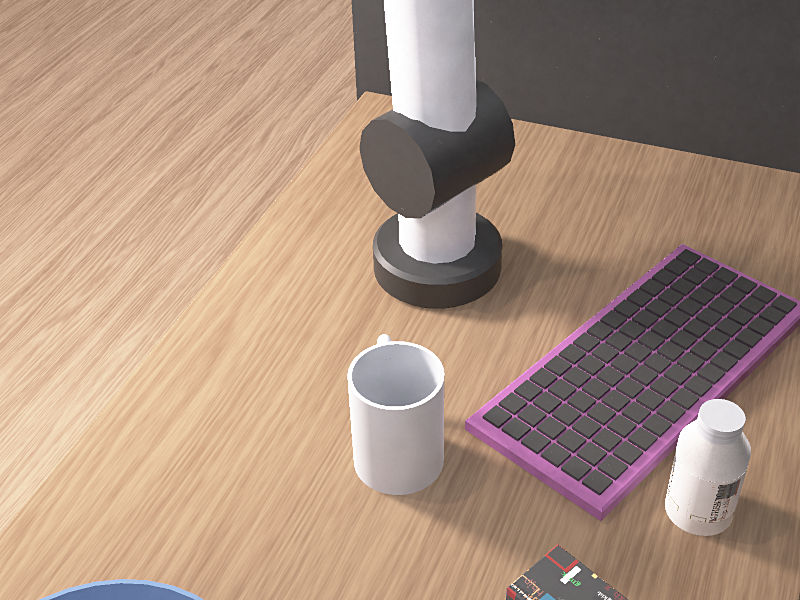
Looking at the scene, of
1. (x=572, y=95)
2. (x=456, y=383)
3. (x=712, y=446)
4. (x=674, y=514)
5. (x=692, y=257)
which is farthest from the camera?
(x=572, y=95)

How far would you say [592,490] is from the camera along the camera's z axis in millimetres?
791

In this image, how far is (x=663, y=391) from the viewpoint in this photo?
861mm

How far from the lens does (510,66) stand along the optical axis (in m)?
1.16

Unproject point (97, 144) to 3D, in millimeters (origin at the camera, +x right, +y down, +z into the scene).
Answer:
(-690, -355, 2499)

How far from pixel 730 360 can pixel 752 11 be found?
1.163 ft

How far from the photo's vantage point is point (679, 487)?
2.501 feet

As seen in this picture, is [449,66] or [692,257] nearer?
[449,66]

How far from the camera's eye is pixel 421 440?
2.552ft

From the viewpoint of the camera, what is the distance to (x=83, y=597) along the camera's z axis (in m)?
0.68

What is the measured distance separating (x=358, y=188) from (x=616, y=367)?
0.35 m

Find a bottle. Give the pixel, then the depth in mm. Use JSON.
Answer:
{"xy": [709, 469], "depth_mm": 733}

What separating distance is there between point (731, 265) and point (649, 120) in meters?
0.21

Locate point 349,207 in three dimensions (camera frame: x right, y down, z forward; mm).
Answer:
(-50, -92, 1084)

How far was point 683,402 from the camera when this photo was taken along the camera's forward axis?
852 millimetres

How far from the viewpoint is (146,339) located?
200.0 cm

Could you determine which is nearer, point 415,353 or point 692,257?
point 415,353

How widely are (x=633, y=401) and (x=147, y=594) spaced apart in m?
0.39
